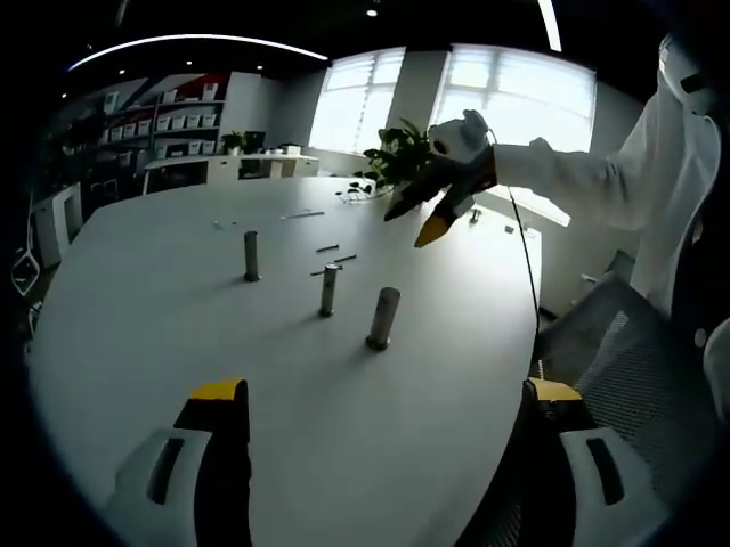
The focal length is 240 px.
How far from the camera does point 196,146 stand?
333.8cm

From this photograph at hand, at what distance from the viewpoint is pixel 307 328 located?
0.820ft

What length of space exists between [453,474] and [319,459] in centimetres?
10.2

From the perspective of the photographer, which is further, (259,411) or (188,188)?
(188,188)

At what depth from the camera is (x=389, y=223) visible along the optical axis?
67.5 cm

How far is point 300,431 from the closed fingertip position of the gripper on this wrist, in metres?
0.09

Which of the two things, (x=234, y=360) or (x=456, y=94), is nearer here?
(x=234, y=360)

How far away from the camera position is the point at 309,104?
3666 millimetres

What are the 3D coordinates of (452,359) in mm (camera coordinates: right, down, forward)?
(82, 91, 256)

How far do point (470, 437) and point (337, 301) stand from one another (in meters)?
0.22

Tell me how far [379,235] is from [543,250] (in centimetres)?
217.8

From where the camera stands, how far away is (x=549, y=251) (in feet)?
6.46

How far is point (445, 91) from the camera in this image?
217.2cm

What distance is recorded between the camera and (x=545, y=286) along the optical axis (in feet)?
6.75

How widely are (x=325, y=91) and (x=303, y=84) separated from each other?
0.88m

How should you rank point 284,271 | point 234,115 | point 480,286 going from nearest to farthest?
point 284,271 → point 480,286 → point 234,115

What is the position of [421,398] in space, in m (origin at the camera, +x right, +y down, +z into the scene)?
(0.038, 0.110, 0.202)

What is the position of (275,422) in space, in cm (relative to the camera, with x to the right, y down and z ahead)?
(-8.0, 10.9, 14.9)

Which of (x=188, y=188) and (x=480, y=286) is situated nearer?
(x=480, y=286)

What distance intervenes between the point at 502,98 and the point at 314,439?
2.98 m

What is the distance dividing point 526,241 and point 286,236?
1.12m

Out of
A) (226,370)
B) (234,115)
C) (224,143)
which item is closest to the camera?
(226,370)

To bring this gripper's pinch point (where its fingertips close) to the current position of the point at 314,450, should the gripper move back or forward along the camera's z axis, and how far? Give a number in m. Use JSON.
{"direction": "forward", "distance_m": 0.023}

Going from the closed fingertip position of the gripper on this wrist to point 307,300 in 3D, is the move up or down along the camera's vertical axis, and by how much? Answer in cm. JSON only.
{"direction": "up", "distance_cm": 3.2}

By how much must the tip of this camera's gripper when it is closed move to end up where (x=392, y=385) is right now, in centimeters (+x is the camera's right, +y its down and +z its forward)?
(0.8, 4.1, 9.5)

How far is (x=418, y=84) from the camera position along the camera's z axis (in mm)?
2280

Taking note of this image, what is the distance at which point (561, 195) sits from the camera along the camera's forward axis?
0.26 meters
